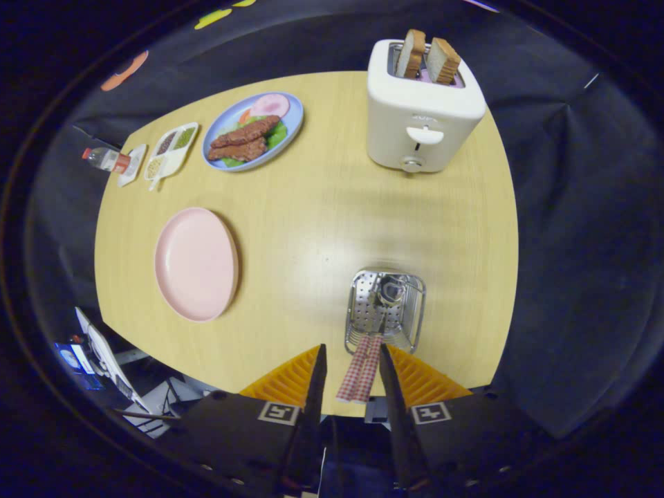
I'd like to know the distance between the surface at (305,180) and the surface at (298,220). Answer in inches.
2.9 inches

How far do you reckon the surface at (348,407) is from the surface at (445,265) (inches)?
12.9 inches

How far from the surface at (364,164) is the surface at (461,194) (inches)?
6.4 inches

How far off is the surface at (488,198) from whoever took this picture (inches)?
11.3 inches

Guess how far the surface at (305,180) is from the lens. Answer in inches.
13.2 inches

Estimate the camera's range to the surface at (364,164). Answer in inches.
12.8 inches

Tell me how far into the scene the surface at (298,220) sits, measured from the camera. Answer in inches.
13.1 inches

